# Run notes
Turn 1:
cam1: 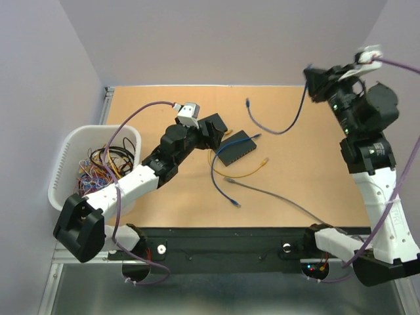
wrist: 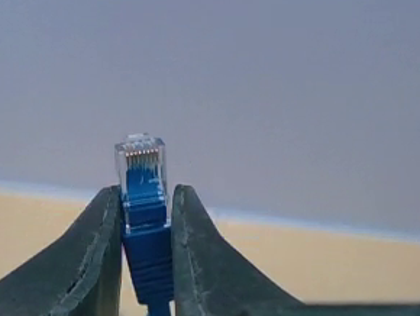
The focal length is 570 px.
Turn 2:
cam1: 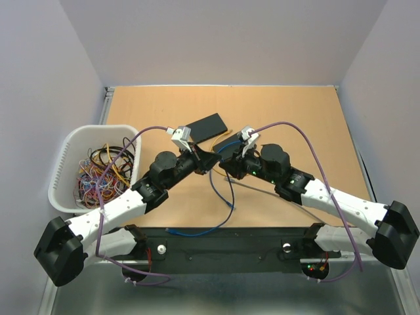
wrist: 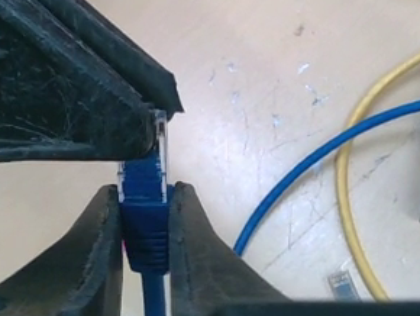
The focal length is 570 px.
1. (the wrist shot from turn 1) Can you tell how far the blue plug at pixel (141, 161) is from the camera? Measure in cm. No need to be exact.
14
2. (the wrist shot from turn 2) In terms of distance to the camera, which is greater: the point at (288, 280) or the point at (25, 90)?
point at (288, 280)
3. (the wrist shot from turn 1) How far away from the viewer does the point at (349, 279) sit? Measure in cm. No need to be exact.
73
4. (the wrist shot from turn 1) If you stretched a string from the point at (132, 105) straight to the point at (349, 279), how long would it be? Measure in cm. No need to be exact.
34
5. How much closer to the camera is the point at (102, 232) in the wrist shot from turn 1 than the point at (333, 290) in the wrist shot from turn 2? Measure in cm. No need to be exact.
21
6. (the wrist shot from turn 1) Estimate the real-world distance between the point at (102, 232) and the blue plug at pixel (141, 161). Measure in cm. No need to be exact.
4
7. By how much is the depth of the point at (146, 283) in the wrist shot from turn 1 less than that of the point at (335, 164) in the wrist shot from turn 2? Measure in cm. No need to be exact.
20
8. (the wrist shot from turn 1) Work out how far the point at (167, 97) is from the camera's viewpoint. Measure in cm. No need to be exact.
70
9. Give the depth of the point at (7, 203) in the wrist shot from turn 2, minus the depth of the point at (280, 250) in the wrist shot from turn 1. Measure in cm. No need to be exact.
-39
